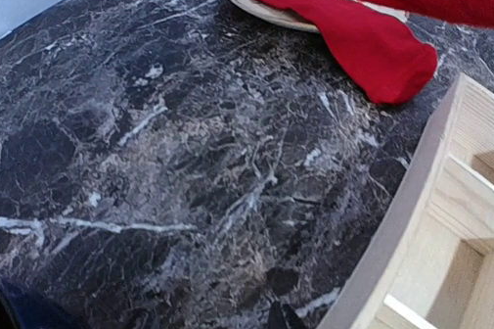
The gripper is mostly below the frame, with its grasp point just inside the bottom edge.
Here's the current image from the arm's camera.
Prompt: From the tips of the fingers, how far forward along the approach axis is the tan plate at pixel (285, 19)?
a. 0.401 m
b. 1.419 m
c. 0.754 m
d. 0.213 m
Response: d

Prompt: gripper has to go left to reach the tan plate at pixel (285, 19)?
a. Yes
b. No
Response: b

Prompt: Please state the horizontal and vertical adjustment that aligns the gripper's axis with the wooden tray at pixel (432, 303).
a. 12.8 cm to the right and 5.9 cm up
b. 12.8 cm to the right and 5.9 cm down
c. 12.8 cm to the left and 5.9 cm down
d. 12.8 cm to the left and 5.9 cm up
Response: b

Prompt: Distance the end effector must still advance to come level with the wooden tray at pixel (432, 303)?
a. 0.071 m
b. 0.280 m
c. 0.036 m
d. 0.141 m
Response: c

